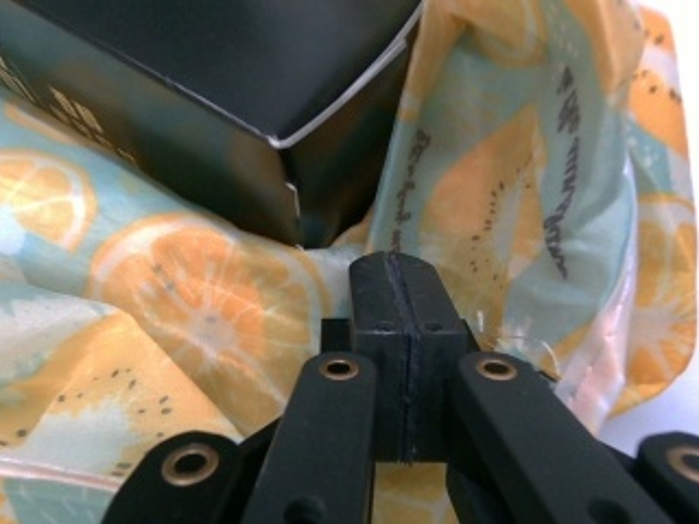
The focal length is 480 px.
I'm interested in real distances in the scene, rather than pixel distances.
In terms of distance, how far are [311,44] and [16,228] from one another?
6.6cm

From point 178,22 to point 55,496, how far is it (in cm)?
8.3

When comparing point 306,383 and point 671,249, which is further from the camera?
point 671,249

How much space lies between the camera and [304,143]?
0.251 feet

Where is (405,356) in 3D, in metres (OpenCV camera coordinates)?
(0.009, 0.015, 0.073)

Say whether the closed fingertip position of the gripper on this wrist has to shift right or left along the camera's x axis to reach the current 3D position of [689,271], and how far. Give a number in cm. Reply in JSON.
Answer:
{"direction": "right", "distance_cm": 5.9}

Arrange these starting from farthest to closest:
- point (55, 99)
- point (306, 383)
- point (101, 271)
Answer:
point (55, 99), point (101, 271), point (306, 383)

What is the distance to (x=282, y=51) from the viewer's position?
0.271ft

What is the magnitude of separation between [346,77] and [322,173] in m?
0.02

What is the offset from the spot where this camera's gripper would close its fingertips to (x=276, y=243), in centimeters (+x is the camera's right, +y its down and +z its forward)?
(-2.4, -1.0, -1.1)

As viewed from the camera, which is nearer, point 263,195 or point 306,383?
point 306,383

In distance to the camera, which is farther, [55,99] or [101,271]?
[55,99]

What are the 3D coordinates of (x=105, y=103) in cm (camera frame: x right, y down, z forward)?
(-5.0, -3.2, 9.6)

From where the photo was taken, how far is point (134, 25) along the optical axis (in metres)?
0.09

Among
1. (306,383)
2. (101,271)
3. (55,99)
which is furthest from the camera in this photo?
(55,99)

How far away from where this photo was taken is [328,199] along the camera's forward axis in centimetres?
9.6

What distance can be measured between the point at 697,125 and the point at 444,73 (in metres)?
0.11

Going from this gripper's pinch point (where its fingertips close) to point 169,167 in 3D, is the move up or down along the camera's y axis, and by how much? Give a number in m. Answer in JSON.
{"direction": "up", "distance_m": 0.027}

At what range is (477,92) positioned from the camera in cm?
10.1

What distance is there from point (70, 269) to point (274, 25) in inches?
2.22

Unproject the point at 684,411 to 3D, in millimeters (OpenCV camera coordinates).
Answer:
(79, 36, 112)

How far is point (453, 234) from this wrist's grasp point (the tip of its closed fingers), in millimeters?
23

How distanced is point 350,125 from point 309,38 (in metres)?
0.02

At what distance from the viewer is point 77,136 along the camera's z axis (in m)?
0.11

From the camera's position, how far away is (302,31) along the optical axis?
0.278ft

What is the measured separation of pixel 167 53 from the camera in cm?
8.2

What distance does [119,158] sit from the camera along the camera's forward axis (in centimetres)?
10.9
